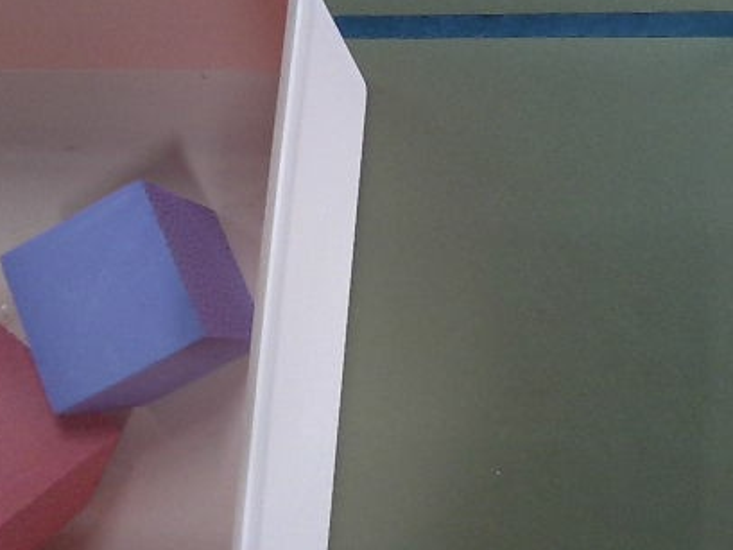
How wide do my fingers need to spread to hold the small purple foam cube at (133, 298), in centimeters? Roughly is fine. 8 centimeters or so.
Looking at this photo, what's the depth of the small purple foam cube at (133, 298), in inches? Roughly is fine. It's 11 inches away.
